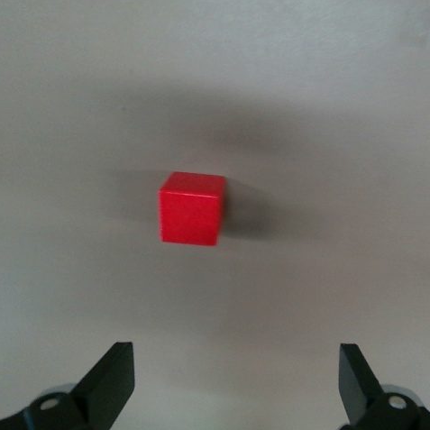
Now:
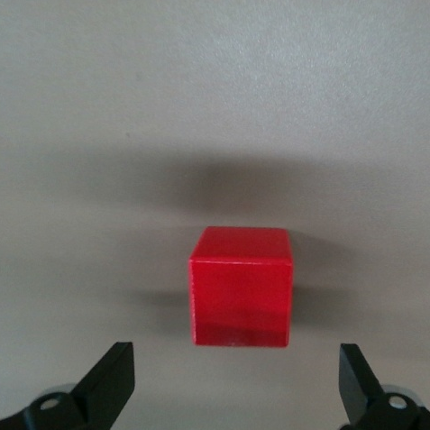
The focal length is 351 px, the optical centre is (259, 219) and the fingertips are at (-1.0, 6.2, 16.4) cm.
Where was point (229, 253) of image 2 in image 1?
[184, 188]
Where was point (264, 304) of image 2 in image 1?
[203, 219]
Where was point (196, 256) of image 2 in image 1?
[164, 189]
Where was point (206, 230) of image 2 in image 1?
[172, 173]
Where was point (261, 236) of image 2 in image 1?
[207, 180]
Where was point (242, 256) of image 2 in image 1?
[192, 191]
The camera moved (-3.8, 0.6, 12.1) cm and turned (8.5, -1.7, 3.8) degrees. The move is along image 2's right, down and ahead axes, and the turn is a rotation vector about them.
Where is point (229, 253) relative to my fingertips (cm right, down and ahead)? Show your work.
In image 1: (184, 188)
Lens distortion: small
Without the rotation = (184, 188) rotated by (-8.5, 1.7, -3.8) degrees = (195, 245)
Shift in x = 195 - 229 = -34 px
Pixels from centre = 195 - 259 = -64 px
Depth = (focal length * move right - pixels from centre * move ahead) / shift = (351 * (-3.8) - (-64) * 12.1) / (-34) = (-1333.8 - (-774.4)) / (-34) = -559.4 / (-34) = 16.5 cm
Right of the camera = (x - centre x) * depth / focal length = (229 - 259) * 16.5 / 351 = -1.4 cm
Down from the camera = (y - centre y) * depth / focal length = (253 - 219) * 16.5 / 351 = 1.6 cm
From the fingertips = (right, down, depth) - fingertips = (-1.4, 1.6, 16.5) - (-1.0, 6.2, 16.4) = (-0.4, -4.6, 0.1) cm
Is that point where the fingertips would close? no
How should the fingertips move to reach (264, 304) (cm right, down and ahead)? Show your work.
In image 1: (203, 219)
Lens distortion: small
Without the rotation = (203, 219) rotated by (-8.5, 1.7, -3.8) degrees = (215, 275)
Shift in x = 215 - 264 = -49 px
Pixels from centre = 215 - 259 = -44 px
Depth = (focal length * move right - pixels from centre * move ahead) / shift = (351 * (-3.8) - (-44) * 12.1) / (-49) = (-1333.8 - (-532.4)) / (-49) = -801.4 / (-49) = 16.4 cm
Right of the camera = (x - centre x) * depth / focal length = (264 - 259) * 16.4 / 351 = 0.2 cm
Down from the camera = (y - centre y) * depth / focal length = (304 - 219) * 16.4 / 351 = 4.0 cm
From the fingertips = (right, down, depth) - fingertips = (0.2, 4.0, 16.4) - (-1.0, 6.2, 16.4) = (1.2, -2.2, 0.0) cm
Is that point where the fingertips would close? no
